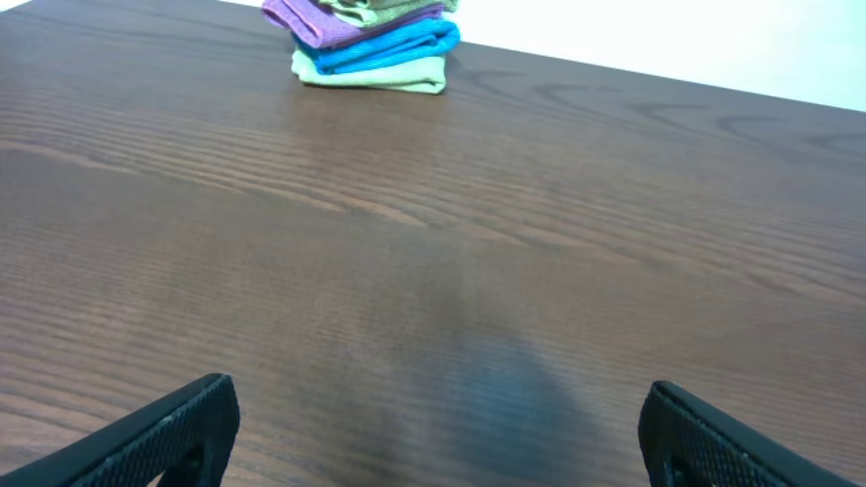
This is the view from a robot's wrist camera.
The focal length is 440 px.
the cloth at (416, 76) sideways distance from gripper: Left: 22 mm.
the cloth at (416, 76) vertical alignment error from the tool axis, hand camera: Up: 29 mm.
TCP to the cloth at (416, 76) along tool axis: 404 mm.
